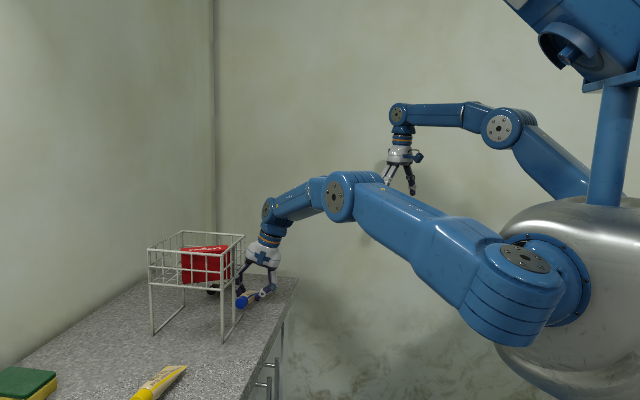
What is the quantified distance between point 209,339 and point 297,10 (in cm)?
122.3

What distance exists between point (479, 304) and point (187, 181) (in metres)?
1.175

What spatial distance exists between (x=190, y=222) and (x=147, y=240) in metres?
0.283

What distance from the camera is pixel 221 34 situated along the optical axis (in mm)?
1544

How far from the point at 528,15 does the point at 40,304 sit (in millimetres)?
1036

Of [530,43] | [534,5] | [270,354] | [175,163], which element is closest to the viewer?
[534,5]

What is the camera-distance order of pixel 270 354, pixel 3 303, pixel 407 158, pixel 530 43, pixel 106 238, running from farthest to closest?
pixel 530 43, pixel 407 158, pixel 270 354, pixel 106 238, pixel 3 303

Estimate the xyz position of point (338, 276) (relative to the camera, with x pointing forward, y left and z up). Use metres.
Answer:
(1.664, -0.079, -0.328)

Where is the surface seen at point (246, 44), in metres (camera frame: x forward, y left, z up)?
(1.538, 0.291, 0.615)

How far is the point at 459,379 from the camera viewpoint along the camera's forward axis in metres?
1.677

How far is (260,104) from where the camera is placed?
1.574m

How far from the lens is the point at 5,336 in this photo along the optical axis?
721 millimetres

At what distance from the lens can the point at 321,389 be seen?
69.87 inches

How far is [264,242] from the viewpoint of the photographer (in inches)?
38.65

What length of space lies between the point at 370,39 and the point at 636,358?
4.300 ft

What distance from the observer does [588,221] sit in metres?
0.490

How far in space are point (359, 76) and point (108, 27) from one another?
2.861ft

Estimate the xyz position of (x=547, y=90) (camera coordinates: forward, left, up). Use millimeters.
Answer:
(1426, -834, 402)

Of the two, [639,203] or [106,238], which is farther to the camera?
[106,238]

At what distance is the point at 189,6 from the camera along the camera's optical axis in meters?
1.340

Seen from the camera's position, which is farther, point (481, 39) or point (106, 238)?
point (481, 39)

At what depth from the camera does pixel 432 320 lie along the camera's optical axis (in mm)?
1645

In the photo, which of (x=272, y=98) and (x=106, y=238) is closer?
(x=106, y=238)
